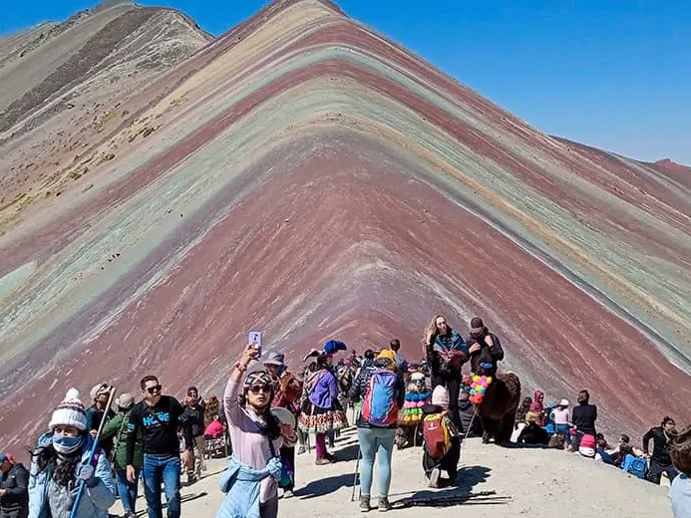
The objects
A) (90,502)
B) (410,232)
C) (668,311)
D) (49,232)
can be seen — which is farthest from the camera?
(49,232)

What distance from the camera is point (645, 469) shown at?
40.5 feet

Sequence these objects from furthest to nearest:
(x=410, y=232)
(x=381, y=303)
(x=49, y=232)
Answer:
(x=49, y=232) → (x=410, y=232) → (x=381, y=303)

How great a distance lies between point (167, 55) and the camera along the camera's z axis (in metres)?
75.5

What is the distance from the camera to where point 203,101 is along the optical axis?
142ft

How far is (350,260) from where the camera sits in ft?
62.1

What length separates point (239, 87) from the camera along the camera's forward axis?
136 ft

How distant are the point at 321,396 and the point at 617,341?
1141 cm

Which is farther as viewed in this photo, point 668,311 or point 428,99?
point 428,99

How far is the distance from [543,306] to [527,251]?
3524 mm

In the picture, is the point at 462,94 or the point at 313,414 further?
the point at 462,94

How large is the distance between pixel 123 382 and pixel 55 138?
45.5 metres

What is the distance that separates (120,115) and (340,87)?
27049mm

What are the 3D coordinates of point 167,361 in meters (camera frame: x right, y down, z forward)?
(-3.71, 2.12, 19.11)

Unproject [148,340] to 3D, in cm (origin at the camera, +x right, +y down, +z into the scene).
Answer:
(-434, 179, 2024)

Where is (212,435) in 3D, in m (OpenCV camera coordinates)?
(-2.01, 2.69, 13.98)

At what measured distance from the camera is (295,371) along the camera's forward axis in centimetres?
1535

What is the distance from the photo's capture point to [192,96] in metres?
47.0

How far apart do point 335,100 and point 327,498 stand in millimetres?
22746

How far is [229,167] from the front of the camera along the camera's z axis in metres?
28.4

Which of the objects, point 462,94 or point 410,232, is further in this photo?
point 462,94

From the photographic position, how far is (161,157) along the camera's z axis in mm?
36376

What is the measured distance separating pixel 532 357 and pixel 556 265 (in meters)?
7.01
